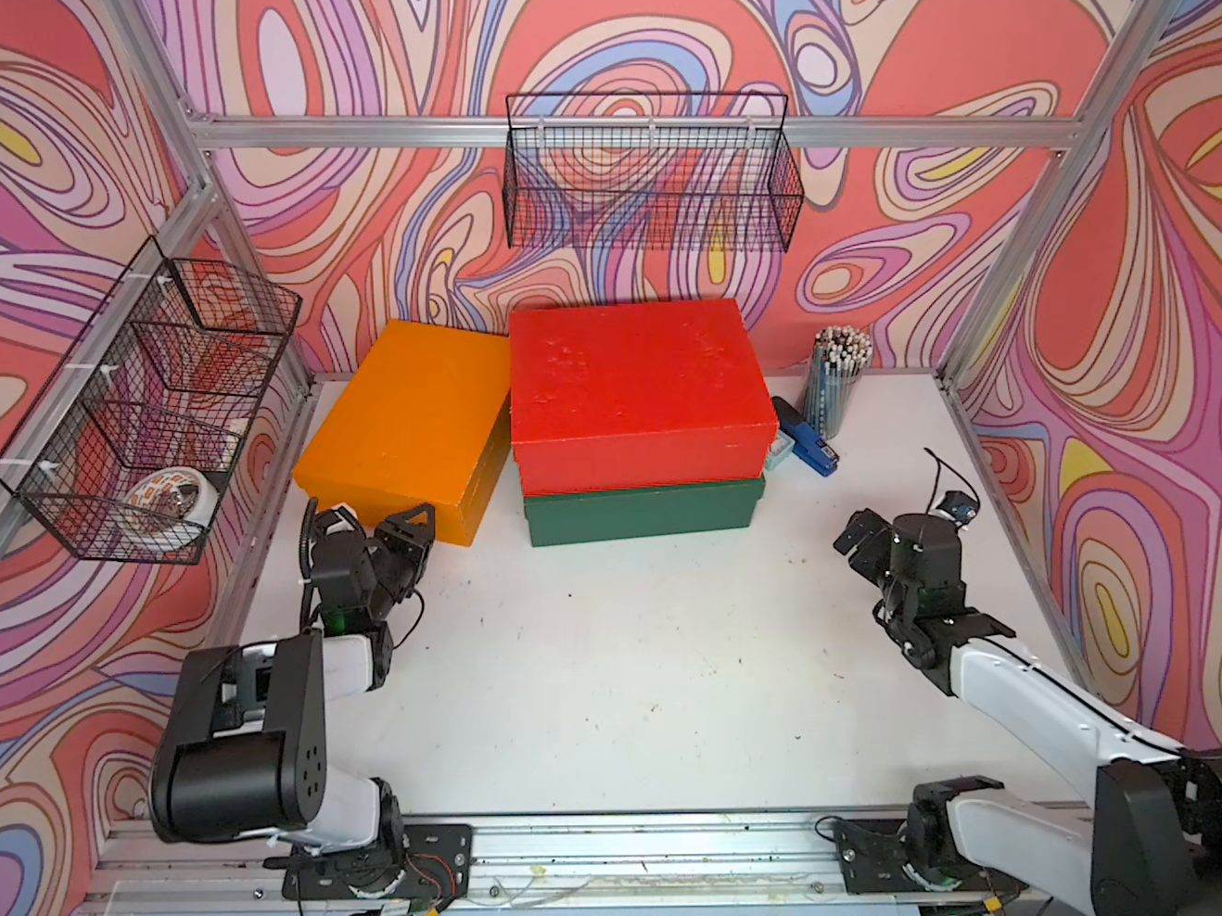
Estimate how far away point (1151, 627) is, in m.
0.822
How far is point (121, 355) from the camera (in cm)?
74.6
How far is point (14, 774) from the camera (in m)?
0.645
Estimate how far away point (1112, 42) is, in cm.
83.9
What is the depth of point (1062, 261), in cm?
99.4
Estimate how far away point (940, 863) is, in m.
0.685
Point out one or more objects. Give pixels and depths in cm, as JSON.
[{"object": "red shoebox", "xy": [600, 393], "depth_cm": 88.7}, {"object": "clear cup of pencils", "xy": [841, 353], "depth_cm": 100.7}, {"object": "blue black stapler", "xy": [805, 439], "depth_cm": 109.3}, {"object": "small teal alarm clock", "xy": [782, 445], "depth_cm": 109.3}, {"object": "green shoebox", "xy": [731, 505], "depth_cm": 94.3}, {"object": "patterned bowl in basket", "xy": [163, 512], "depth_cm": 71.1}]
